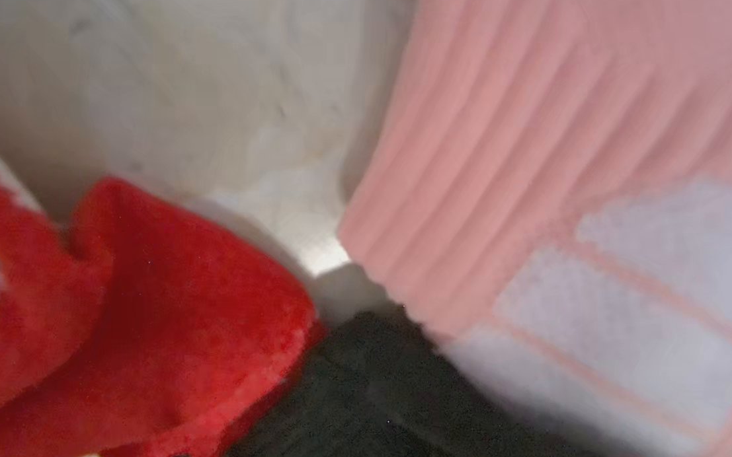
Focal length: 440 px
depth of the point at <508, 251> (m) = 0.071
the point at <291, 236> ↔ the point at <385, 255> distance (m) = 0.019
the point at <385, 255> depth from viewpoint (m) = 0.080
